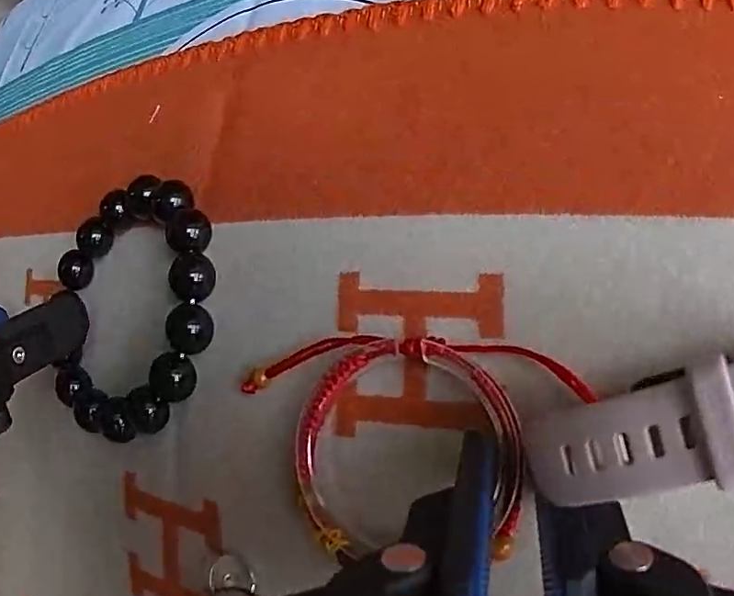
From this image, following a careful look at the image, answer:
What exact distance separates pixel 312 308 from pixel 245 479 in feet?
0.176

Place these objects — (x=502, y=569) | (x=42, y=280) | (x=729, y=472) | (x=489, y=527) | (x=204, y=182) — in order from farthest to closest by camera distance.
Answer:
(x=42, y=280) → (x=204, y=182) → (x=502, y=569) → (x=489, y=527) → (x=729, y=472)

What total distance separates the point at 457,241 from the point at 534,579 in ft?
0.284

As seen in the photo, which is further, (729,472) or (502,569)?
(502,569)

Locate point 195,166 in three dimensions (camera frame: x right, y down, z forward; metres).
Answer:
(-0.063, -0.046, 0.191)

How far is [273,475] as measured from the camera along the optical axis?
0.500 feet

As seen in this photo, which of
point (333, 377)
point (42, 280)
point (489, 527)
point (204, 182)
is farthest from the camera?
point (42, 280)

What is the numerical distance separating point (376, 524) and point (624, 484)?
78 millimetres

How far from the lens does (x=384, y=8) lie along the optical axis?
0.563ft

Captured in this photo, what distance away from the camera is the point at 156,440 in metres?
0.174

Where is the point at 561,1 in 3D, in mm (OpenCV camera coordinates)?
(54, -91, 146)

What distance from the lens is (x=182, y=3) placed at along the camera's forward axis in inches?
8.97

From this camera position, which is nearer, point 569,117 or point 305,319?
point 569,117

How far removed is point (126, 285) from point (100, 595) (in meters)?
0.117

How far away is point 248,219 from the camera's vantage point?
0.573ft

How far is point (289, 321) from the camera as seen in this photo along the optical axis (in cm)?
15.9

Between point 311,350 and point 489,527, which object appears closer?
point 489,527

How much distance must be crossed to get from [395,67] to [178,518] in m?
0.156

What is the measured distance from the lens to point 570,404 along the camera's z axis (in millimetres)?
122

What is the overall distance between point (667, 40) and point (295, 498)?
0.542 feet

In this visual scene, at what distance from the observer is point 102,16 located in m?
0.263

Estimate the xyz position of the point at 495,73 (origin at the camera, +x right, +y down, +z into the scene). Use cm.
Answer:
(3.4, -6.5, 15.0)

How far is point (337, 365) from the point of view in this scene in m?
0.147
